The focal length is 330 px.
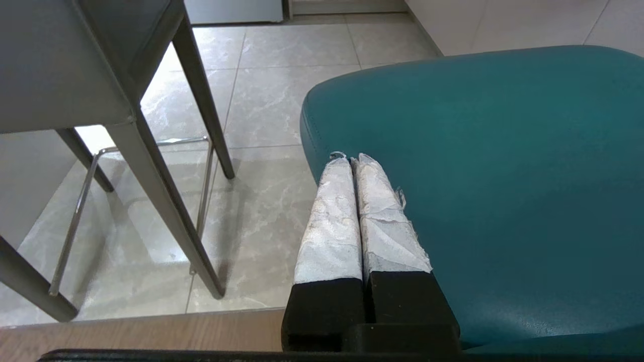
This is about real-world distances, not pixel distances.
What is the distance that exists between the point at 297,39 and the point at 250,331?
1.573m

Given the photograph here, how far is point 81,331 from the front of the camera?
0.759 metres

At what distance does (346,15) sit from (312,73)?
74.3cm

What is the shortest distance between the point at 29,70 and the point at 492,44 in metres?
1.213

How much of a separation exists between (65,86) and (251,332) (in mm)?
612

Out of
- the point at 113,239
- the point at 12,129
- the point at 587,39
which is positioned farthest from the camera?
the point at 113,239

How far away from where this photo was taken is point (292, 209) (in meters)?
1.005

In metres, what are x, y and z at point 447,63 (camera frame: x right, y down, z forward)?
(0.136, -0.132, 0.355)

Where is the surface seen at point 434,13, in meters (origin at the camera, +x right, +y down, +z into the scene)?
(0.538, -0.816, 1.545)

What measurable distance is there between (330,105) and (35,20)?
30.8cm

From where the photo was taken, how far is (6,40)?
0.332 metres

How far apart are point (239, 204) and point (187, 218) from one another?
1.313ft

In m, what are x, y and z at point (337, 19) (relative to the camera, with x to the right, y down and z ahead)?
(0.093, -1.024, 2.011)

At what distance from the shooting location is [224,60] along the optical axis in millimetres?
1671

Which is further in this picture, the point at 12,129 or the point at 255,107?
the point at 255,107

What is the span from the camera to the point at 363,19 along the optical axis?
2.005m

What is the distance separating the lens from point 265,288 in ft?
2.730

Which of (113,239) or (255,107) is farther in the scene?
(255,107)

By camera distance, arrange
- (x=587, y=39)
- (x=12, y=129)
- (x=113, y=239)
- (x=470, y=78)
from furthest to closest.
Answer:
(x=113, y=239) > (x=587, y=39) > (x=12, y=129) > (x=470, y=78)

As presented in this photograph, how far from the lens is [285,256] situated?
89.3cm

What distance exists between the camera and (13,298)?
814 millimetres

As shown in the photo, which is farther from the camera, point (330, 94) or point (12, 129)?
point (12, 129)

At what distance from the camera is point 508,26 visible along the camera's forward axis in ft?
3.282
